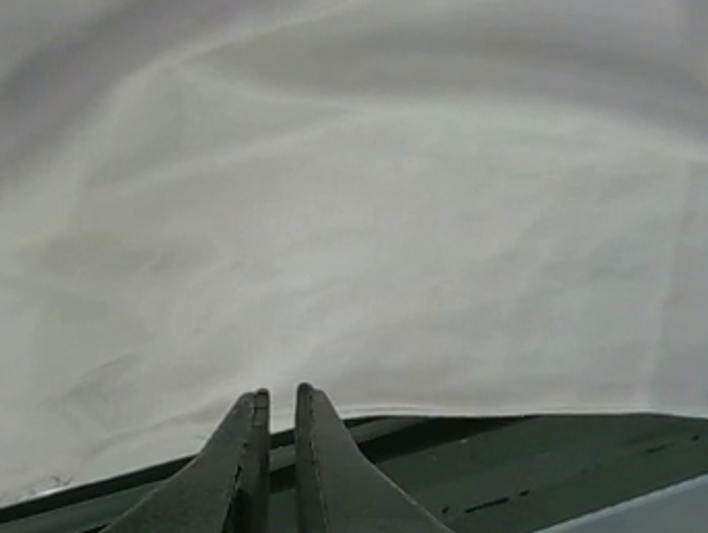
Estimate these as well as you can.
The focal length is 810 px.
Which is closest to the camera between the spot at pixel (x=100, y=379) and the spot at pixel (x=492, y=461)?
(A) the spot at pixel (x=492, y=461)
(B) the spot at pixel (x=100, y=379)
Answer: (B) the spot at pixel (x=100, y=379)
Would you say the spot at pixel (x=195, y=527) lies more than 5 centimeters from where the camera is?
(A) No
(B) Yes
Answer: (B) Yes
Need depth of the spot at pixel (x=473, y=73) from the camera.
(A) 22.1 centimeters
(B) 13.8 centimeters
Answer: (A) 22.1 centimeters
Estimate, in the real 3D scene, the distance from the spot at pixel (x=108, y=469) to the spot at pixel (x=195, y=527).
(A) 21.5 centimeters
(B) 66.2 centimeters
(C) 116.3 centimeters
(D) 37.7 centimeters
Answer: (A) 21.5 centimeters
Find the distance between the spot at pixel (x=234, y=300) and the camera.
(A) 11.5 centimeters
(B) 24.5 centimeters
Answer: (B) 24.5 centimeters
